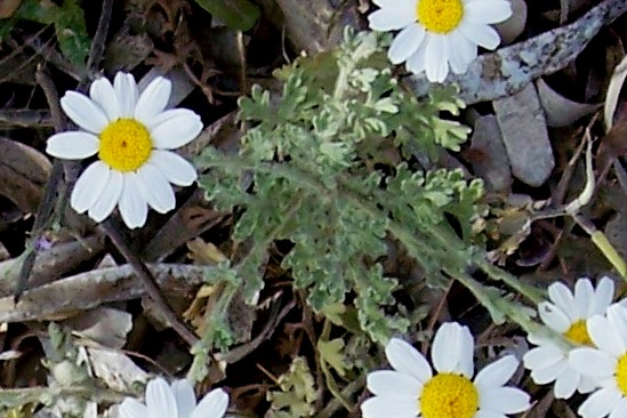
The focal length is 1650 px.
Any idea how wide the clump of green leaf at pixel column 348, row 183 is?
a) 2.0 in
b) 2.9 in
a
How long would a straight line from the white petal at pixel column 161, row 406 to the yellow disc floret at pixel column 449, row 401 be?
a) 2.8 in
b) 1.4 in
c) 3.9 in
d) 2.0 in
d
